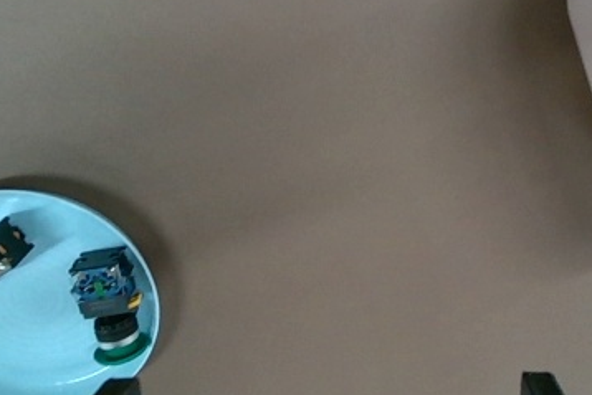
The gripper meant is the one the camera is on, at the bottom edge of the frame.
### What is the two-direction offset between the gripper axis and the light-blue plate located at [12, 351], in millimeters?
Move 265 mm to the left and 122 mm down.

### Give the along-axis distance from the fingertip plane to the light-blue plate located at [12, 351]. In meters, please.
0.307 m along the approach axis.

